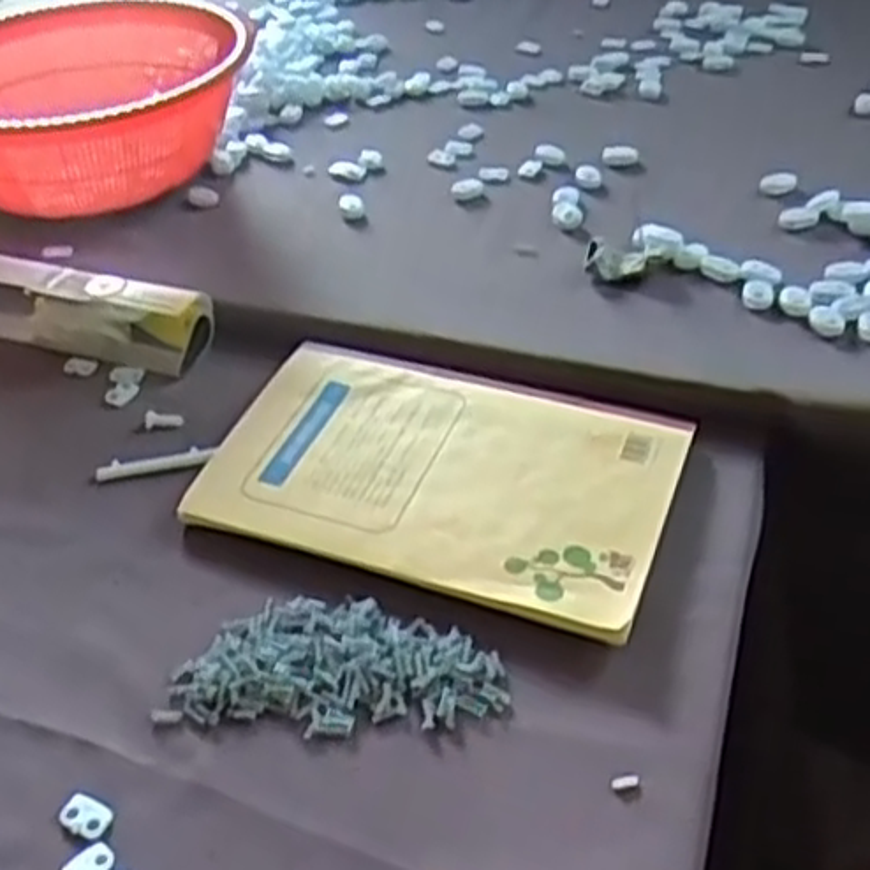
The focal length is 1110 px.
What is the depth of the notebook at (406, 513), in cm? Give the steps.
Edges: (238, 418), (660, 536)
Physical span ≈ 20.5 cm
Apparent span = √((660 − 238)² + (536 − 418)²) = 438 px
Depth = focal length × physical span / apparent span = 1110 × 20.5 / 438 = 52.0 cm
